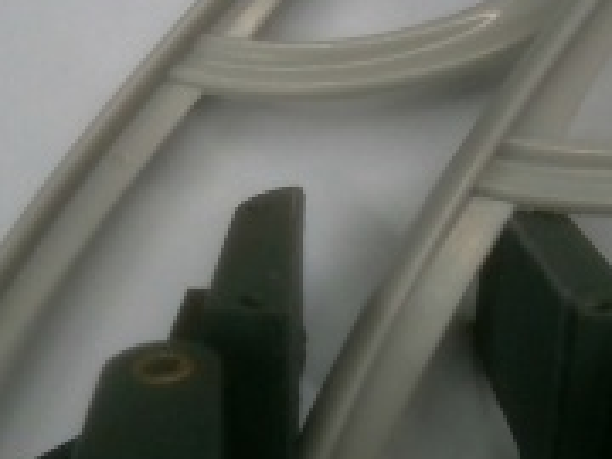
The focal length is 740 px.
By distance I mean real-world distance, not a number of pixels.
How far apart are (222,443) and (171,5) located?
87 millimetres

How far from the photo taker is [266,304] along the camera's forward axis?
0.238 ft

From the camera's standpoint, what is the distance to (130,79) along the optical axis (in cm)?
11.8

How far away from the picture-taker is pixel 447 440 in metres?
0.11

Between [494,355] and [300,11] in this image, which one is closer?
[494,355]

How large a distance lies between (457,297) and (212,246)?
0.05 meters

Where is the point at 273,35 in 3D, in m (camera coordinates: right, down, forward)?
(-0.005, -0.033, 0.123)

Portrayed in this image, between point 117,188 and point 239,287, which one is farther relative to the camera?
point 117,188

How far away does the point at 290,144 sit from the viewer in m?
0.12

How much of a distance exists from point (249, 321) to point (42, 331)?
55 mm

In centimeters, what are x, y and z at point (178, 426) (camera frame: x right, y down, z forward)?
(-1.0, 1.6, 6.1)

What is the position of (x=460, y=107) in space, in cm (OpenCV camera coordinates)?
(2.5, -2.0, 11.8)

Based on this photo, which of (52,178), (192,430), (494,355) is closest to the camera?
(192,430)

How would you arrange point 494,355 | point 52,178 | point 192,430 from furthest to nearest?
point 52,178, point 494,355, point 192,430

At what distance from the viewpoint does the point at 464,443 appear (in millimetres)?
105

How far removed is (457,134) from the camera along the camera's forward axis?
0.383 ft

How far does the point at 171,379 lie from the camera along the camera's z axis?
0.221ft

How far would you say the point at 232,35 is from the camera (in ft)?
0.39

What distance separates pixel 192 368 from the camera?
2.68 inches

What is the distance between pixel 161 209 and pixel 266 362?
0.05 meters

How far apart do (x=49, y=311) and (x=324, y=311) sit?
0.139ft

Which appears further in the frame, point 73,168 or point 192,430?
point 73,168
